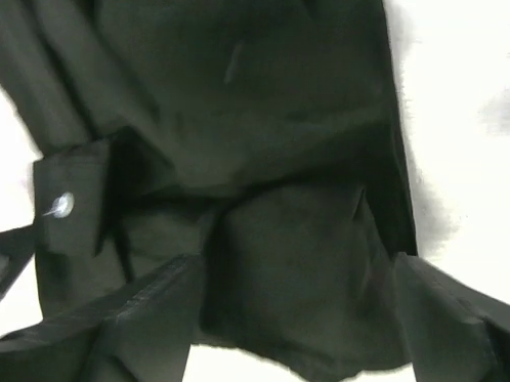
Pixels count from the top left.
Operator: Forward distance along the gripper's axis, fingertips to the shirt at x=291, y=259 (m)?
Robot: Around 0.016 m to go.
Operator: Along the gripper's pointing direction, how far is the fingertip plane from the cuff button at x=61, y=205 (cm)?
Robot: About 7.2 cm along the axis.
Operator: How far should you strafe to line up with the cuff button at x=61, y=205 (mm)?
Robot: I'd say 139 mm to the left.
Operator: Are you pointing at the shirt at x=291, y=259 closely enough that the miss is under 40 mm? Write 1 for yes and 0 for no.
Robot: 1
